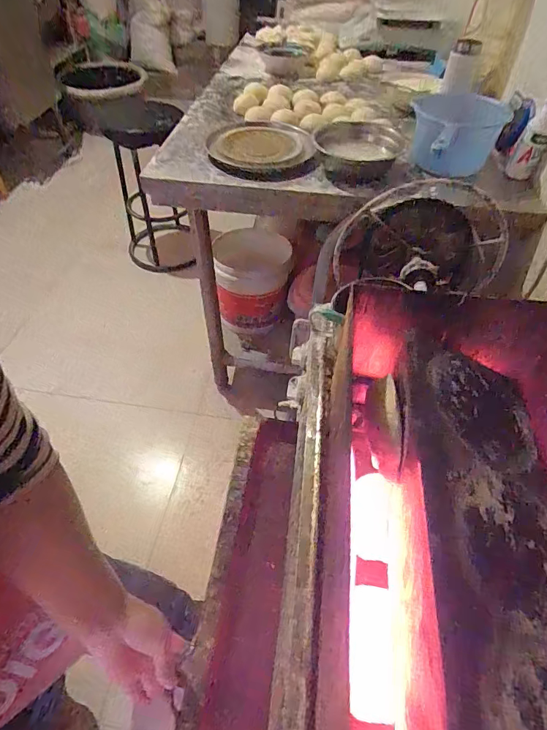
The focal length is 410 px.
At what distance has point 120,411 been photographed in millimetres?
1376

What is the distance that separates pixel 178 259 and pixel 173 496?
1291mm

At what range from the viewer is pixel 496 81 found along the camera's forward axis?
3.175 feet

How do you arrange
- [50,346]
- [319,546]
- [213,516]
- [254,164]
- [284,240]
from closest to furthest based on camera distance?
1. [319,546]
2. [254,164]
3. [213,516]
4. [284,240]
5. [50,346]

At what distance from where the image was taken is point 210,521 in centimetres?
113.8

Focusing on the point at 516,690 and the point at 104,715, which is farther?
the point at 104,715

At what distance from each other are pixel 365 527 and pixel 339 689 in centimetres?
26.0

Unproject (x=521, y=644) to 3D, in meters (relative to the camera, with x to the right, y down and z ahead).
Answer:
(0.195, 0.220, 0.320)

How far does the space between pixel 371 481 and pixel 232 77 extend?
1.132 m

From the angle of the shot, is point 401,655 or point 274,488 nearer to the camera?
point 401,655

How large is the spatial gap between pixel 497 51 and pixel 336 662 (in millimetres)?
1123

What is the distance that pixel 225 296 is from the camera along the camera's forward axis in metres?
1.302

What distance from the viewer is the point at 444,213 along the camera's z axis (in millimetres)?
716

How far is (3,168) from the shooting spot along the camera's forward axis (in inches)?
85.06

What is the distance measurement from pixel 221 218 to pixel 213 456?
0.783 meters

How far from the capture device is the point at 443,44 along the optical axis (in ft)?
3.561

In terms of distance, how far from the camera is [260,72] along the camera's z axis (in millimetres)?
1174

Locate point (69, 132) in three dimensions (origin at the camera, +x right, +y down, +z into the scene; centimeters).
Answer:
(-105.8, -120.6, 211.3)

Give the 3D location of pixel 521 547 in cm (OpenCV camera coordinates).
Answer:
(23.4, 17.2, 38.4)

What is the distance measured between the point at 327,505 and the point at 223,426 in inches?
33.28

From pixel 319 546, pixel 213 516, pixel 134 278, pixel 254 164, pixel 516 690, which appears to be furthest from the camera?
pixel 134 278

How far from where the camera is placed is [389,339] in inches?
21.97

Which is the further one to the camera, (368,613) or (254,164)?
(254,164)
